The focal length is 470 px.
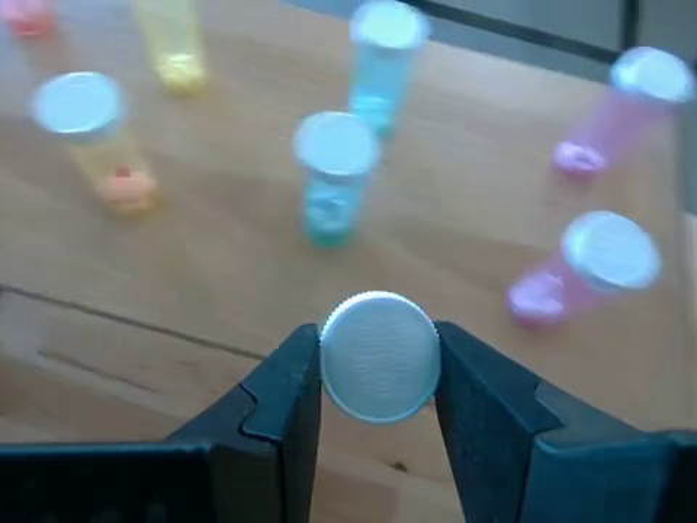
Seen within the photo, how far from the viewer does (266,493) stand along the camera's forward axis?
0.05 m

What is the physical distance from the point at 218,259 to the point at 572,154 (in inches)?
7.09

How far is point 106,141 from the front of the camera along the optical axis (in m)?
0.16

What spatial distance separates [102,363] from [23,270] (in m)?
0.15

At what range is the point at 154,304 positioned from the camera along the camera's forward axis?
0.638ft

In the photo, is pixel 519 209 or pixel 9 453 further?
pixel 519 209

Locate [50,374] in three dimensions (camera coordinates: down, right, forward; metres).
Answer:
(0.078, -0.207, 0.316)

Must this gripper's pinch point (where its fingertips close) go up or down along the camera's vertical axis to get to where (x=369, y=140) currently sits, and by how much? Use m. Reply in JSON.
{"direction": "up", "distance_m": 0.060}

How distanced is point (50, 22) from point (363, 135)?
20.5cm

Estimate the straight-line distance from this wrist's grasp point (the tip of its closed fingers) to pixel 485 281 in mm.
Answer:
119

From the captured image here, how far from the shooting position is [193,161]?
0.23 m

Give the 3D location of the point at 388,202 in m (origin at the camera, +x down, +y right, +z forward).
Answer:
(-0.028, 0.019, 0.226)

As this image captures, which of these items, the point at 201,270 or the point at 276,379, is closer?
the point at 276,379

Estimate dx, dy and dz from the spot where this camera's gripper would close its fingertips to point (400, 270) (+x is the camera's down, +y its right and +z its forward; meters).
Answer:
(-0.014, 0.016, 0.103)

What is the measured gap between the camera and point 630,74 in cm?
18.9

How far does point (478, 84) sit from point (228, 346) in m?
0.19

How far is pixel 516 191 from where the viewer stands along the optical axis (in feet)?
0.77

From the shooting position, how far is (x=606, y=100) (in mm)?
206

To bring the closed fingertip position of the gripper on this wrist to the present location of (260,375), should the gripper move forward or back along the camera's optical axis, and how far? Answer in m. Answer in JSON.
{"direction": "back", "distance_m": 0.032}

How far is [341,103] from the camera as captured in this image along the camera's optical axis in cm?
24.7

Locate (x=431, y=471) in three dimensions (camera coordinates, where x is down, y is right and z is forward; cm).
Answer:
(14.5, 5.7, 32.6)

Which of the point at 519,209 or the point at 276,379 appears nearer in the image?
the point at 276,379

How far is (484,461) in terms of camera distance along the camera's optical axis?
7.5 centimetres

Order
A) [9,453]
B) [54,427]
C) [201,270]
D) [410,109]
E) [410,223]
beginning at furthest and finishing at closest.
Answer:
[54,427]
[410,109]
[410,223]
[201,270]
[9,453]

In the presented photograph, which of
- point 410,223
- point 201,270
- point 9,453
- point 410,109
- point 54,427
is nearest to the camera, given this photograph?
point 9,453

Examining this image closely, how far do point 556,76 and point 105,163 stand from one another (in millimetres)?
239

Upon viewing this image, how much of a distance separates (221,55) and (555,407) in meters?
0.25
